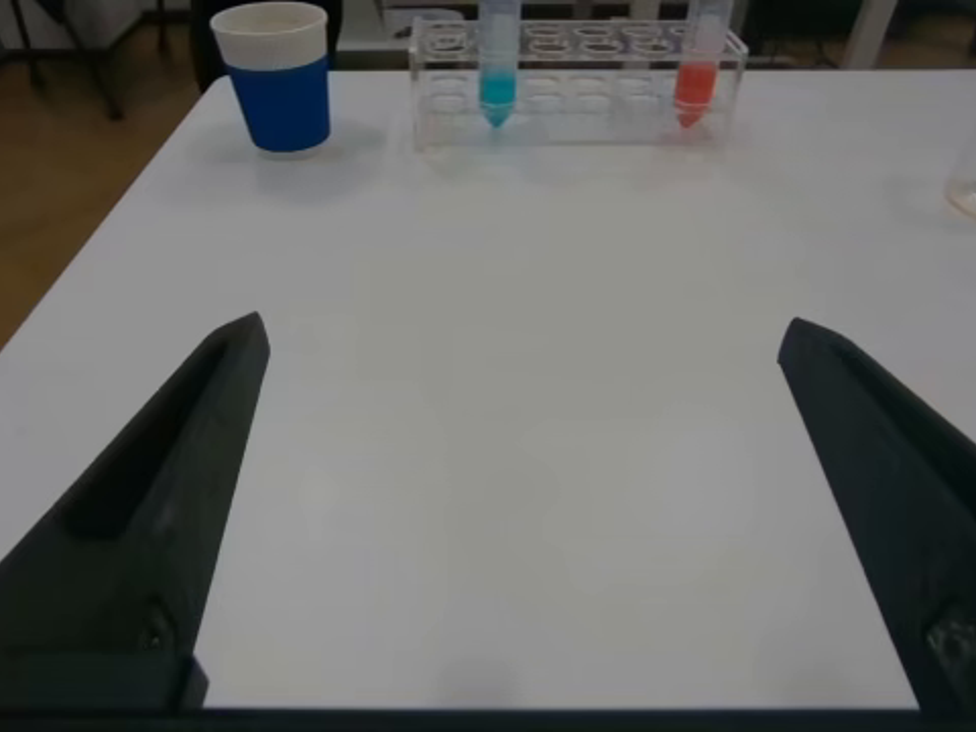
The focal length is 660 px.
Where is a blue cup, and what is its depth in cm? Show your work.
Location: (273, 62)
Edges: (233, 81), (326, 77)
Span in the image = √((326 - 233)² + (81 - 77)²) = 93 px
True span ≈ 6.3 cm
Distance from the camera = focal length · true span / span in the image = 660 · 6.3 / 93 = 44.7 cm
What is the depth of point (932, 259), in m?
0.396
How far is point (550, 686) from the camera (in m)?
0.219
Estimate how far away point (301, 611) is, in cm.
23.8
